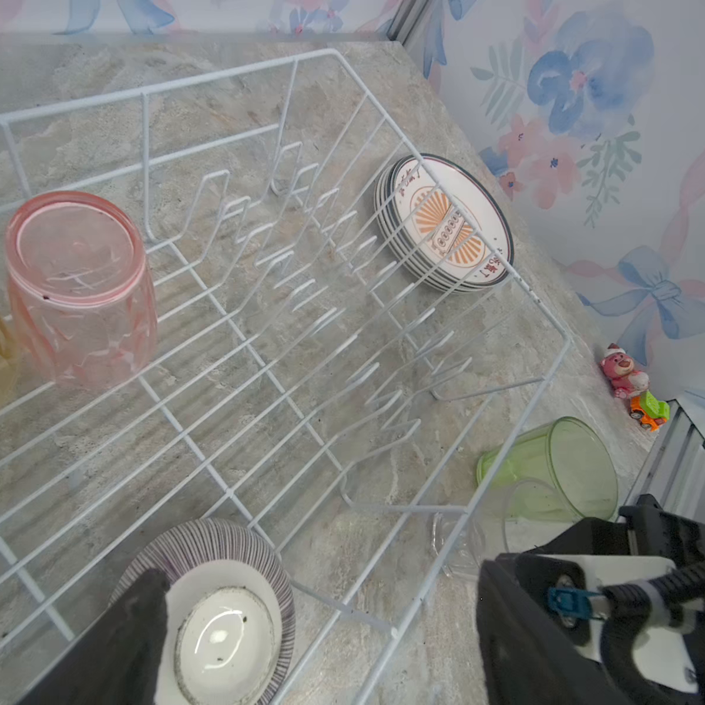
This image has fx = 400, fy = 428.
Question: If the arm must grab whichever item is horizontally nearer the right edge of the image, which does it take, the green tumbler @ (555, 480) or the pink tumbler @ (81, 287)?
Answer: The green tumbler

Question: An instruction says 'move ___ from the green tumbler @ (555, 480) to reach the pink tumbler @ (81, 287)' in the camera's view. Which word would make it wrong, left or right?
Answer: Right

Question: If the pink tumbler @ (81, 287) were moved to exactly where the green tumbler @ (555, 480) is, would it look bigger in the photo?
Answer: No

